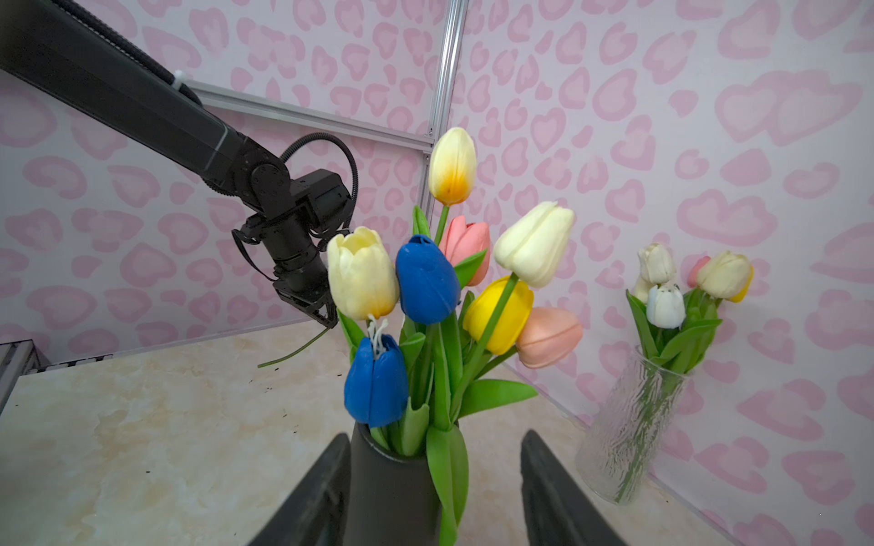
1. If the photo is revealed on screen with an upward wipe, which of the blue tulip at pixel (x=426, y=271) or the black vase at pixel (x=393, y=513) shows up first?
the black vase
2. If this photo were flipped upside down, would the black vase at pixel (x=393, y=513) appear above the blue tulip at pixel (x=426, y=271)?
yes
